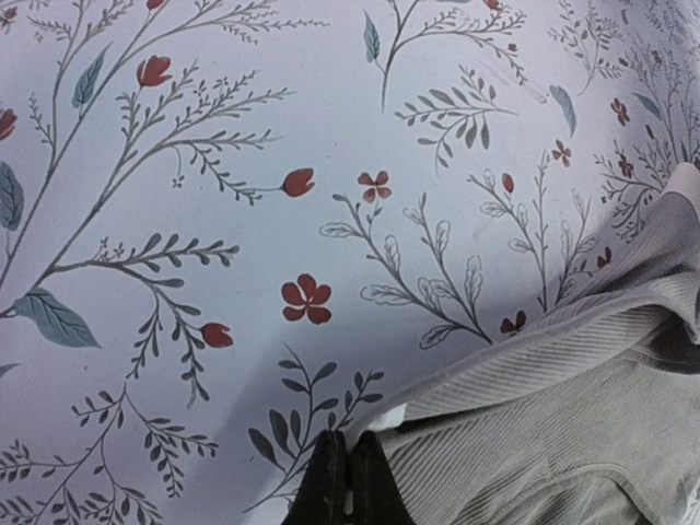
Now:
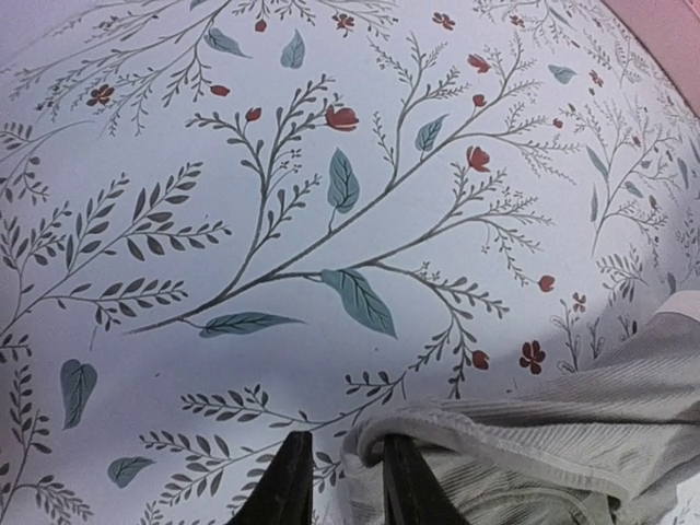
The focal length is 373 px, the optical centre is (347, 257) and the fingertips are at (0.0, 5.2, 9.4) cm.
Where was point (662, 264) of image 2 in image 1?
[534, 77]
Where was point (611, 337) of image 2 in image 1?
[465, 213]
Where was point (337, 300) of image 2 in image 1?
[33, 328]
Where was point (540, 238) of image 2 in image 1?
[271, 123]
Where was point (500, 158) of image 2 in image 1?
[187, 51]
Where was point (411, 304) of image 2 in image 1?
[103, 298]
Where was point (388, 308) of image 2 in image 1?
[80, 315]
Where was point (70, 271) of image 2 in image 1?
out of view
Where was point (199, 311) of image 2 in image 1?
out of view
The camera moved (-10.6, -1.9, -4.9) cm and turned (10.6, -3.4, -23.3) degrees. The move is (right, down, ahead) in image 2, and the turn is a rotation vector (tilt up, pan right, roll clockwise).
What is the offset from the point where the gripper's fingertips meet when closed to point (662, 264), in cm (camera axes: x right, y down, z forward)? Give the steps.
Match in image 1: (534, 77)
Lens distortion: too large to triangulate
Depth ≈ 20.2 cm
Right of the camera ≈ 22.6 cm
Down from the camera ≈ 0.5 cm
From the fingertips = (right, down, depth) - fingertips = (22.6, 0.5, 20.2) - (0.0, 5.2, 9.4) = (22.6, -4.7, 10.8) cm
Would the fingertips close on that exact spot? no
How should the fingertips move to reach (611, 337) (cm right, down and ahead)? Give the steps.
Match in image 1: (465, 213)
Lens distortion: too large to triangulate
Depth ≈ 17.8 cm
Right of the camera ≈ 15.6 cm
Down from the camera ≈ 4.7 cm
From the fingertips = (right, down, depth) - fingertips = (15.6, 4.7, 17.8) - (0.0, 5.2, 9.4) = (15.6, -0.5, 8.4) cm
Would the fingertips close on that exact spot? no
